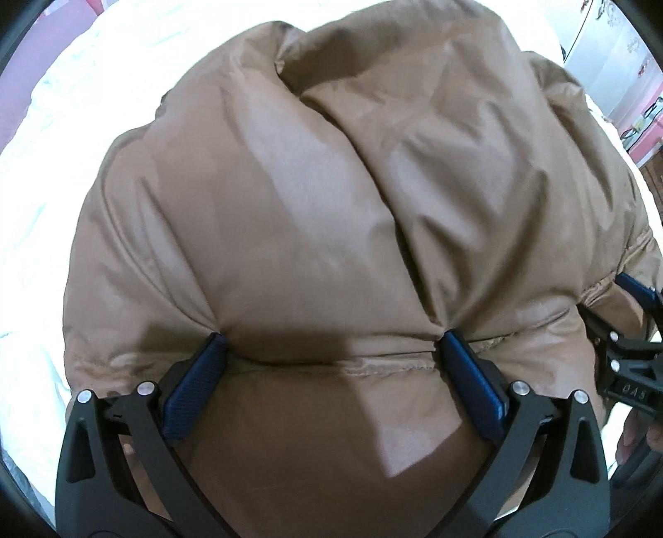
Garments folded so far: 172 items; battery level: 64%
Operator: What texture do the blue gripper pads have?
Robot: Fine ridges
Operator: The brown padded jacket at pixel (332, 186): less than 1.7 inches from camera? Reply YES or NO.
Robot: NO
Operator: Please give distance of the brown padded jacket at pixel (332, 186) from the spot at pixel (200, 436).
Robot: 4.2 inches
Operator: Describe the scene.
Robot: A puffy brown item with stitched seams fills most of the view, lying on crumpled white fabric. Black gripper fingers with blue pads reach in from the bottom and right edges. Bits of pink and white things show in the background at the top corners.
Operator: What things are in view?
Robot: There is a padded brown item, white fabric, black gripper fingers with blue pads, and some pink and white things in the background.
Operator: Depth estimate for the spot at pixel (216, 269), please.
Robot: 3.6 inches
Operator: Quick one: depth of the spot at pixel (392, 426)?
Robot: 3.1 inches
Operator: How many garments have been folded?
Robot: 172 garments have been folded so far.
